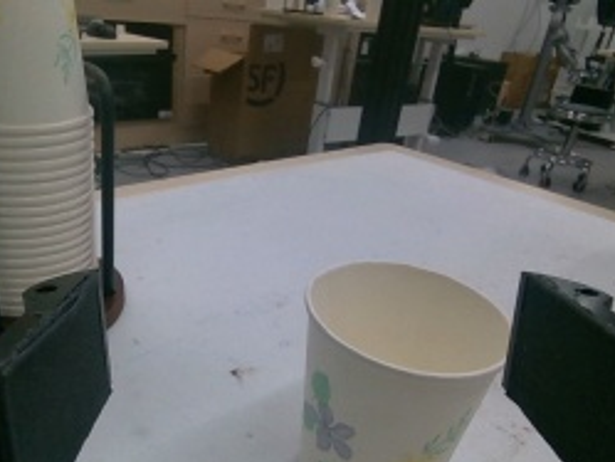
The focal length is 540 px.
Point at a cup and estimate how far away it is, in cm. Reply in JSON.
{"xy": [406, 332], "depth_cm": 21.6}
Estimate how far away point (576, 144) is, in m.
4.14
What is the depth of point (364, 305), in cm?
21.3
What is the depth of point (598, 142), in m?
4.37
